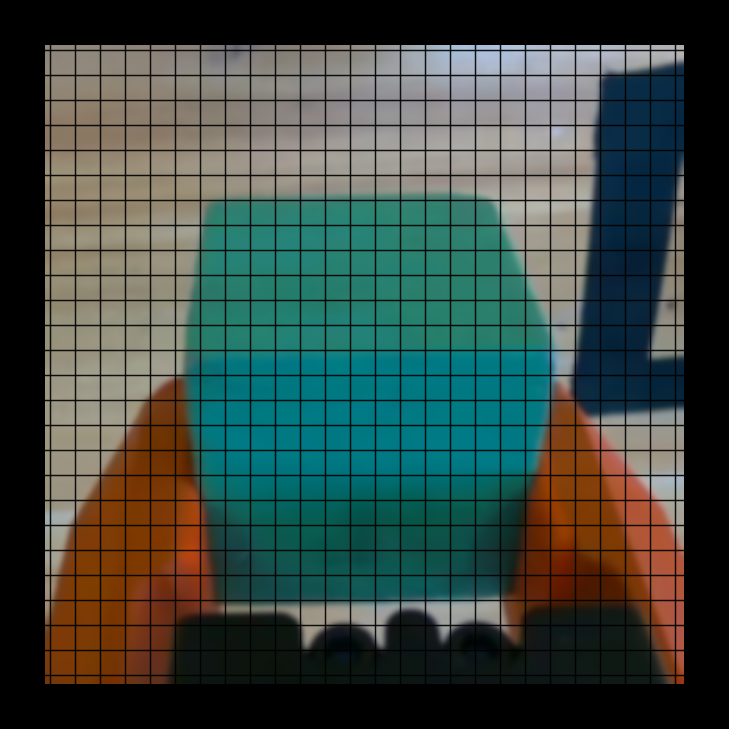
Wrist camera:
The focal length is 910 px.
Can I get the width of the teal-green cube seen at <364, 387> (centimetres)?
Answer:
4.0 centimeters.
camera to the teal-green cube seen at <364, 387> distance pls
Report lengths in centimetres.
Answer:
10.0 centimeters.
